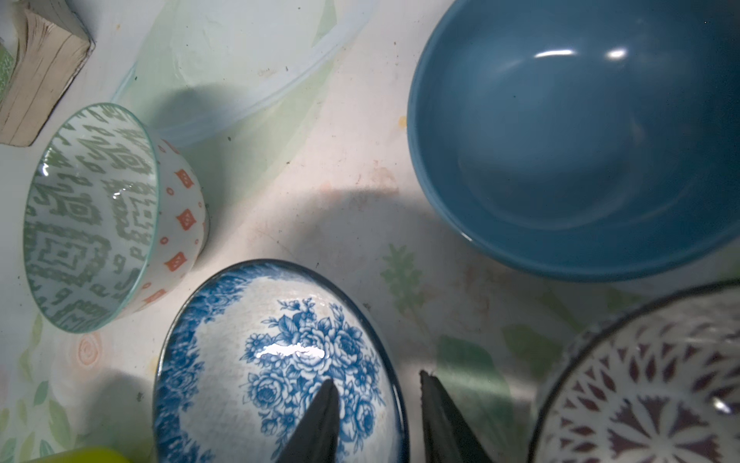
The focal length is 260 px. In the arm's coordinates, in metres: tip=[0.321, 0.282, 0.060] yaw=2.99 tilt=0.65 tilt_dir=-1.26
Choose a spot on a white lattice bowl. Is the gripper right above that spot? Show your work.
White lattice bowl: at (116, 217)
Going straight down, the gripper lands at: (401, 348)
Gap right in the image ≈ -0.195 m
Gap up in the image ≈ 0.071 m
Image right, in the arm's axes = (cos(yaw), sin(yaw)) = (cos(2.99), sin(2.99)) = (-0.989, 0.151)
Image up, in the arm's axes = (-sin(yaw), cos(yaw)) = (-0.151, -0.989)
Move = gap right · image right + gap up · image up = -0.195 · (-0.989, 0.151) + 0.071 · (-0.151, -0.989) = (0.182, -0.100) m
Target = tip + move = (0.321, 0.282) + (0.182, -0.100) = (0.503, 0.182) m
Length of the move = √(0.182² + (-0.100)²) = 0.208 m
Lined up (within 0.02 m)? 0.208 ≥ 0.02, so no
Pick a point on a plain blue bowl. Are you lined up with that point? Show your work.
Plain blue bowl: at (574, 103)
Going straight down, the gripper lands at: (401, 348)
Gap right in the image ≈ 0.083 m
Gap up in the image ≈ 0.111 m
Image right, in the arm's axes = (cos(yaw), sin(yaw)) = (cos(2.99), sin(2.99)) = (-0.989, 0.151)
Image up, in the arm's axes = (-sin(yaw), cos(yaw)) = (-0.151, -0.989)
Move = gap right · image right + gap up · image up = 0.083 · (-0.989, 0.151) + 0.111 · (-0.151, -0.989) = (-0.099, -0.097) m
Target = tip + move = (0.321, 0.282) + (-0.099, -0.097) = (0.222, 0.185) m
Length of the move = √((-0.099)² + (-0.097)²) = 0.139 m
Lined up (within 0.02 m)? 0.139 ≥ 0.02, so no
